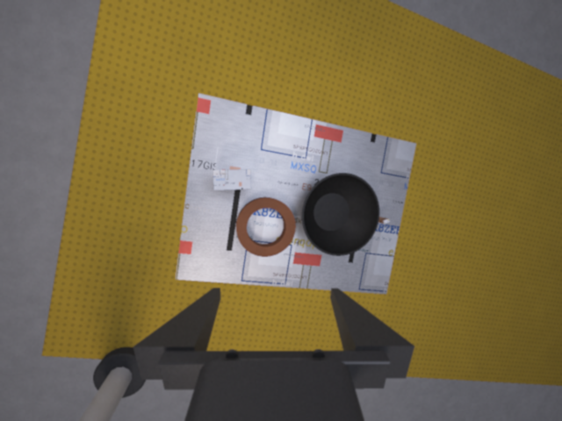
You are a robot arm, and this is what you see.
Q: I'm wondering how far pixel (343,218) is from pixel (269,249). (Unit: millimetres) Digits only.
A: 176
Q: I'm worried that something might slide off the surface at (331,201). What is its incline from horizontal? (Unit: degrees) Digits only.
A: 0
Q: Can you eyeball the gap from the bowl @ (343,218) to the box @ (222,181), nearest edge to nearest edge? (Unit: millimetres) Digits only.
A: 102
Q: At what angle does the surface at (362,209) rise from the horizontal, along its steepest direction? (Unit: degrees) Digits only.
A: 49
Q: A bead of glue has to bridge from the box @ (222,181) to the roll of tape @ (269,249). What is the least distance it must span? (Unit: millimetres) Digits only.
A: 24
